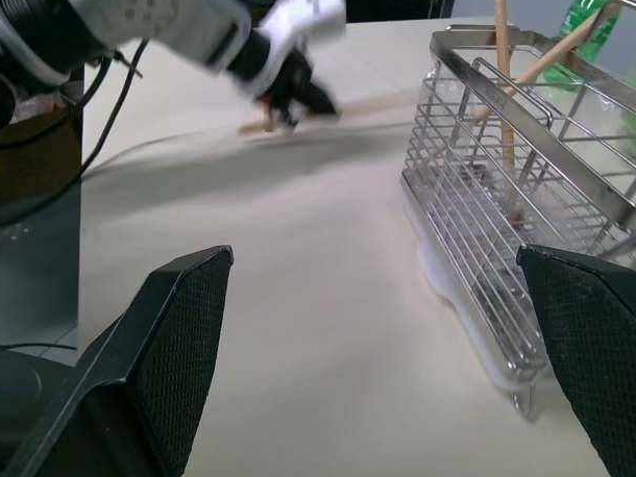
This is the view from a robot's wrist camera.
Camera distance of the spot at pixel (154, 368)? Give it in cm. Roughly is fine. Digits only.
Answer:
6
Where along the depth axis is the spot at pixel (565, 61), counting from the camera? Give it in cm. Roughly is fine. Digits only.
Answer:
27
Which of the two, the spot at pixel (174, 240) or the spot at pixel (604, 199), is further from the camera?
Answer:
spot at pixel (174, 240)
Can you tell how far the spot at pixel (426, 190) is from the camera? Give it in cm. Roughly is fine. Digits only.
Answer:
34
